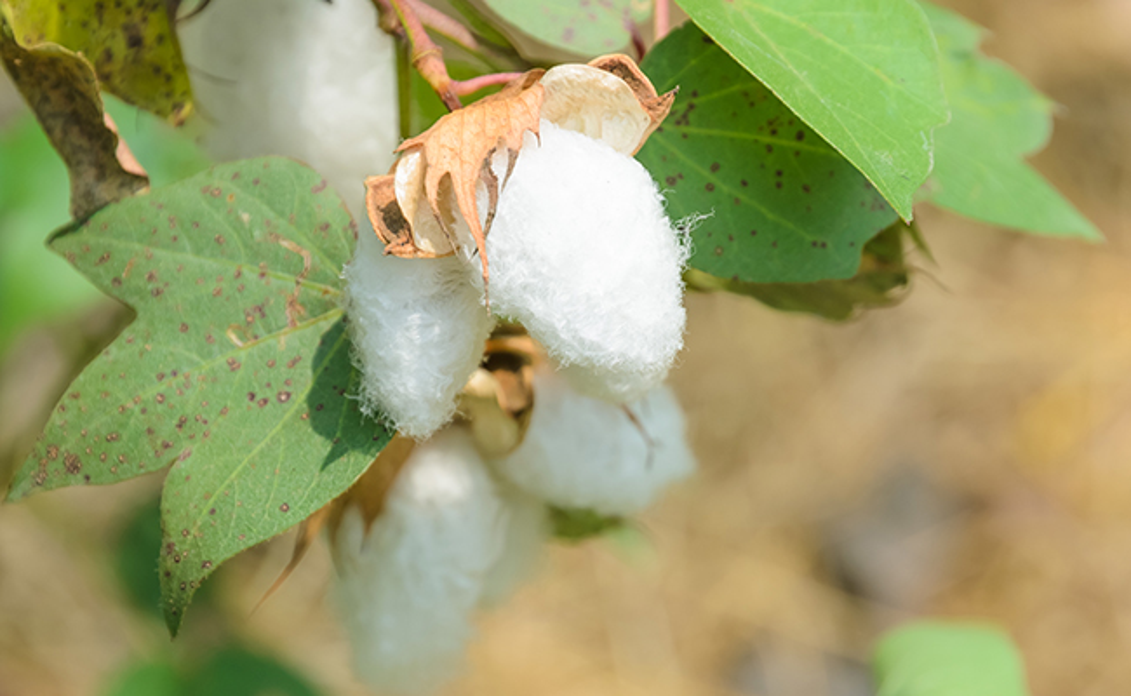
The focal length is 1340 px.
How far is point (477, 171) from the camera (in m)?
0.185
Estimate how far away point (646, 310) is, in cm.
19.8
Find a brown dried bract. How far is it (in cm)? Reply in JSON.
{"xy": [456, 167], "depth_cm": 18.4}
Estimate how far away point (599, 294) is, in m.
0.195
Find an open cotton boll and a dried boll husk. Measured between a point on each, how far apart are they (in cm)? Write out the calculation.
Open cotton boll: at (588, 263), depth ≈ 19.5 cm
Dried boll husk: at (495, 150), depth ≈ 18.9 cm
Offset in the image plane ≈ 2.1 cm
Depth offset = 19.5 − 18.9 = 0.6 cm
Distance = √(offset in the image plane² + depth offset²) = √(2.1² + 0.6²) = 2.2 cm
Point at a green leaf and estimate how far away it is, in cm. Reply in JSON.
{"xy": [754, 173], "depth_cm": 23.7}
